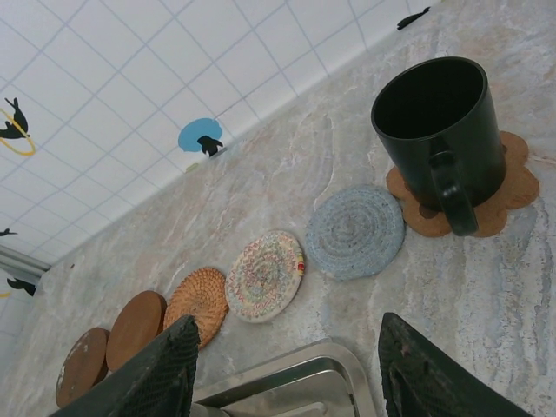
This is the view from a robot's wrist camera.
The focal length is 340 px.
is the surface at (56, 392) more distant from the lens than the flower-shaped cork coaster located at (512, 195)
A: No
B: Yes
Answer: B: Yes
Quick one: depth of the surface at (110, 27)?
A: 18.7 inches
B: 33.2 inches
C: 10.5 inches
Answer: A: 18.7 inches
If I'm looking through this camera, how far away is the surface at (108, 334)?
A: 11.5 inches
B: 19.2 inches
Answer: B: 19.2 inches
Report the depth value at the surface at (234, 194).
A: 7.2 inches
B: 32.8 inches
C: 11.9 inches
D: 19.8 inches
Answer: D: 19.8 inches
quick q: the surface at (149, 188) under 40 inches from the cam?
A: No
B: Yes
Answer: B: Yes
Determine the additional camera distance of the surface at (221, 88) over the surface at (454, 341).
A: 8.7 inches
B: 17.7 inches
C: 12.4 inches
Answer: C: 12.4 inches
